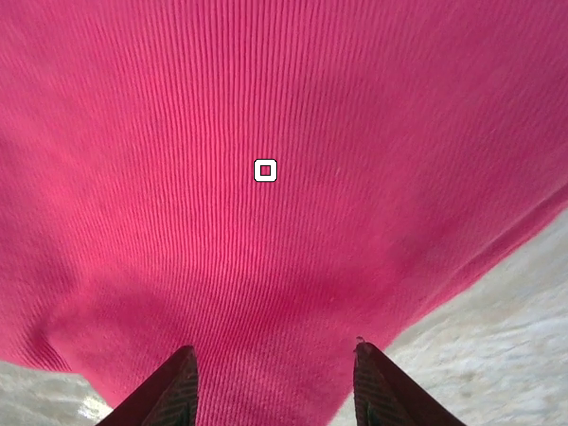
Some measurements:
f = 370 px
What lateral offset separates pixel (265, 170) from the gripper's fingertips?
Left by 3 mm
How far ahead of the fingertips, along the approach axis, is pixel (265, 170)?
28 mm
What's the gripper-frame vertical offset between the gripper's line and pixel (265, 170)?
Up by 43 mm
